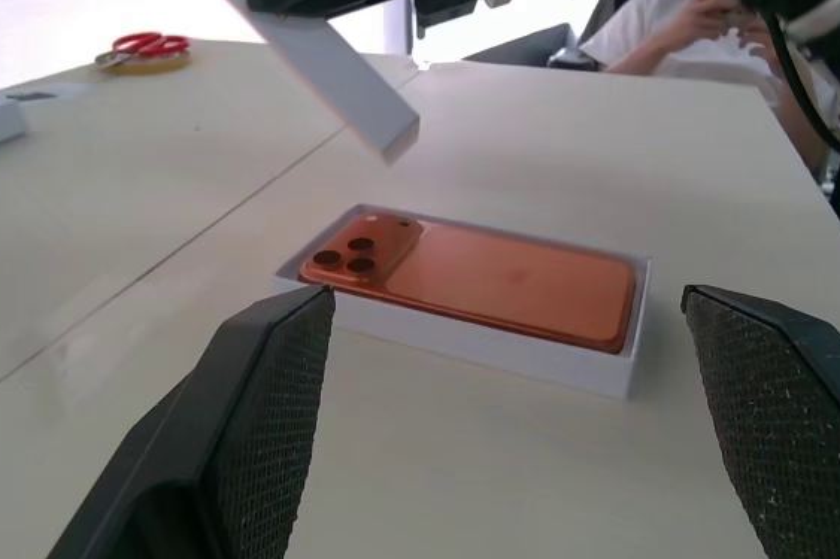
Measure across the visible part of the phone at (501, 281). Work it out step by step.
True size ≈ 16.0 cm
Endpoints: (321, 245), (631, 308)
Apparent size = √((631 − 321)² + (308 − 245)²) = 316 px
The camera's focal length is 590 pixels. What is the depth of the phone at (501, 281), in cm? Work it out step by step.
Depth = focal length × true size ÷ apparent size = 590 × 16.0 ÷ 316 = 29.9 cm
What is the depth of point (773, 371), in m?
0.077
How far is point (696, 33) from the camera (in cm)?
90.3
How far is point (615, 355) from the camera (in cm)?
24.9
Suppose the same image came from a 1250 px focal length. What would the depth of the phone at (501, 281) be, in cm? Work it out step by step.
Depth = focal length × true size ÷ apparent size = 1250 × 16.0 ÷ 316 = 63.3 cm
